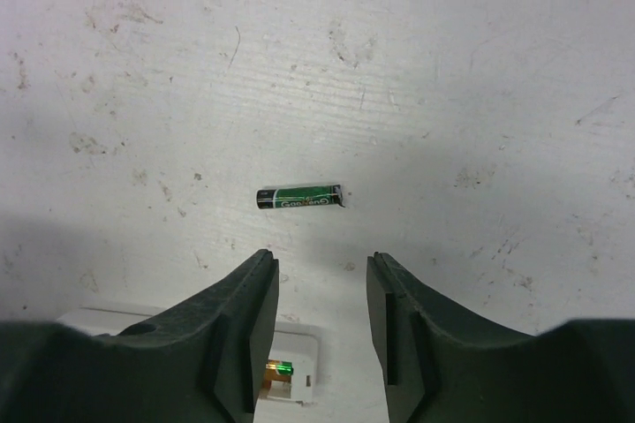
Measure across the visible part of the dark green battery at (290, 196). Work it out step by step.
Actual size ≈ 4.3 cm
Edge pixels: (256, 198), (341, 194)
Size in pixels = √((341 − 256)² + (198 − 194)²) = 85 px
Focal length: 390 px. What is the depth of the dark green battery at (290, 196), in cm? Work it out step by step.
Distance from the camera = focal length × actual size / size in pixels = 390 × 4.3 / 85 = 19.7 cm
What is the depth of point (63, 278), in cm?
22.6
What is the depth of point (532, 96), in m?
0.179
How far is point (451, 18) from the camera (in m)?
0.177
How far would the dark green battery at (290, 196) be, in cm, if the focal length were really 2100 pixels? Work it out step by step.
Distance from the camera = focal length × actual size / size in pixels = 2100 × 4.3 / 85 = 106.2 cm
